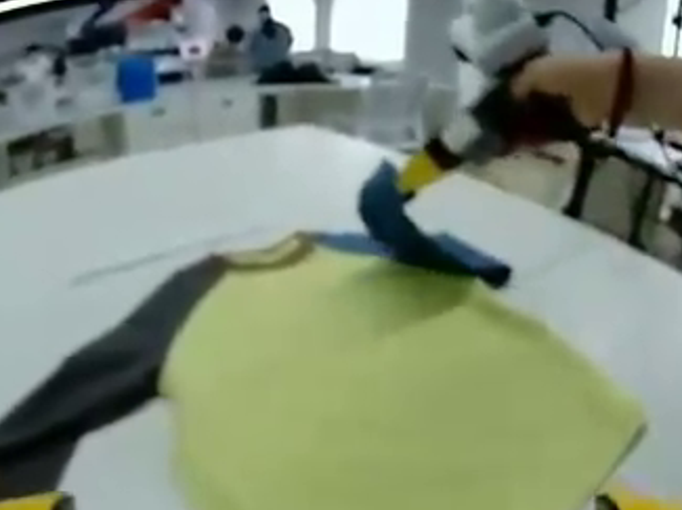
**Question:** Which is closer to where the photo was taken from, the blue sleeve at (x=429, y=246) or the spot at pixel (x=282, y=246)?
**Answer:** the blue sleeve at (x=429, y=246)

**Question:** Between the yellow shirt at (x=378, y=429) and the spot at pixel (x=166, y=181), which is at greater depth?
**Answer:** the spot at pixel (x=166, y=181)

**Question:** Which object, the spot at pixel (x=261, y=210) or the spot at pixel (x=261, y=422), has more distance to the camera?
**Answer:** the spot at pixel (x=261, y=210)

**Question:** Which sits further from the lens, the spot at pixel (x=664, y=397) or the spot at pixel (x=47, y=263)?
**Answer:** the spot at pixel (x=47, y=263)

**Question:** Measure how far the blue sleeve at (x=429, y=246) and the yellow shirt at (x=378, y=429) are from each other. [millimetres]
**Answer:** 219 mm

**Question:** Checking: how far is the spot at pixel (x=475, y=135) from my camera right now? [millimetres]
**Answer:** 324 mm

